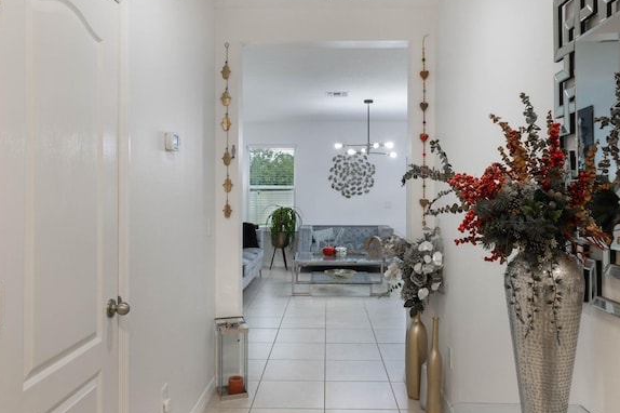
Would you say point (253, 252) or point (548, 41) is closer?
point (548, 41)

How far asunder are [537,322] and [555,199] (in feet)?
0.92

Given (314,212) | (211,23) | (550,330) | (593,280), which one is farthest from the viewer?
(314,212)

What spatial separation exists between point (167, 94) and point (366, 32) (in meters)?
1.62

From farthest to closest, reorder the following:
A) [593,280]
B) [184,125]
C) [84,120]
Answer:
1. [184,125]
2. [84,120]
3. [593,280]

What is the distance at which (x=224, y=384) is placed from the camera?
3432 mm

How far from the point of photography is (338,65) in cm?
506

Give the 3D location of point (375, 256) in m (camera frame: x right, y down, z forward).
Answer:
(0.96, 0.74, 7.08)

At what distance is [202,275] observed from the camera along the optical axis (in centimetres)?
306

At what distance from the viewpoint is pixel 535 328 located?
3.54 feet

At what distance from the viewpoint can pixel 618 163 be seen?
1172 millimetres

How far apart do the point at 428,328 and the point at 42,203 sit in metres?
2.77

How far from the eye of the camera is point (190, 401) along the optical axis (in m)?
2.84

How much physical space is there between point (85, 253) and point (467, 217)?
1.27 meters

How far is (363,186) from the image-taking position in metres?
8.85

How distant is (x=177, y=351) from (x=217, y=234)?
988 millimetres

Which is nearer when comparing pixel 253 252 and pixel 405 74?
pixel 405 74

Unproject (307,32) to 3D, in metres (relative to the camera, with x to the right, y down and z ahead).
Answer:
(-0.02, -1.23, 3.38)

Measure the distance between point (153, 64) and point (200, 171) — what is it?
2.88 feet

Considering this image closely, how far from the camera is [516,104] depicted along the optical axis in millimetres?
1937

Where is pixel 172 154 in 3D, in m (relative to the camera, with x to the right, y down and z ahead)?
(-0.71, -0.27, 2.47)

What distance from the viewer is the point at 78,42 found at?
1592mm

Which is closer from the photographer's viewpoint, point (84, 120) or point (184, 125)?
point (84, 120)
